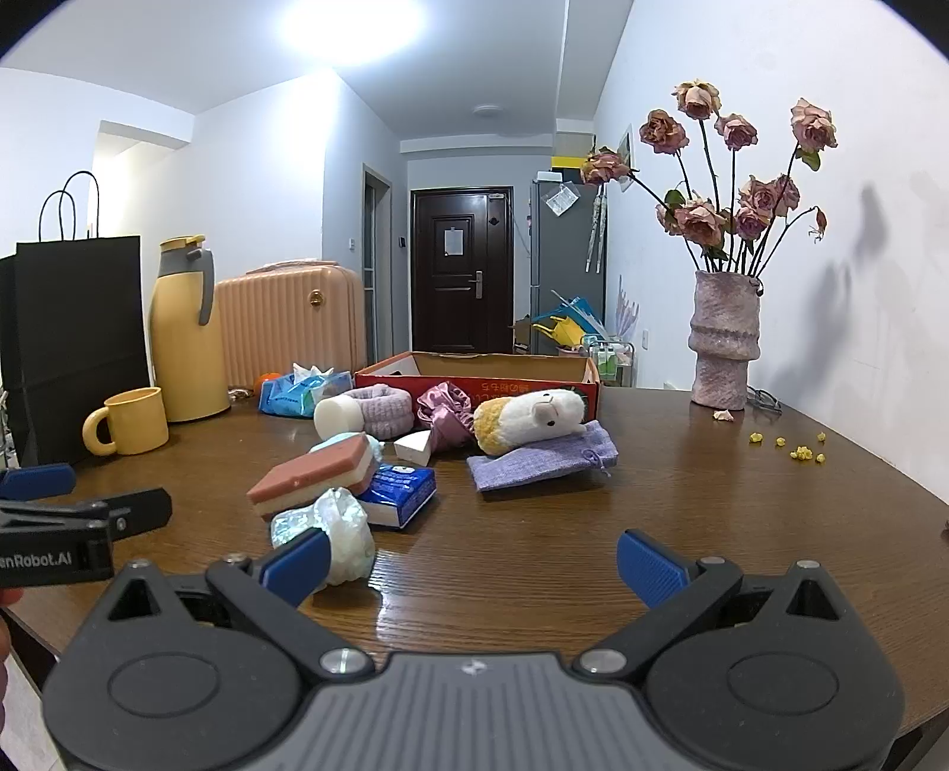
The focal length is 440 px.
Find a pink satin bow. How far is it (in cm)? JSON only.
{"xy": [446, 413], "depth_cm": 47.0}
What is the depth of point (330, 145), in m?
2.601
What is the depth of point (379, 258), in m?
4.041
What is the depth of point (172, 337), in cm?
57.8
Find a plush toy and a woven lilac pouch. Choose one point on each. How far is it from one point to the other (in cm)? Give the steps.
Plush toy: pixel (509, 421), depth ≈ 42.6 cm
Woven lilac pouch: pixel (548, 459), depth ≈ 40.6 cm
Offset in the image plane ≈ 5.0 cm
Depth offset = 42.6 - 40.6 = 2.0 cm
Distance = √(offset in the image plane² + depth offset²) = √(5.0² + 2.0²) = 5.4 cm
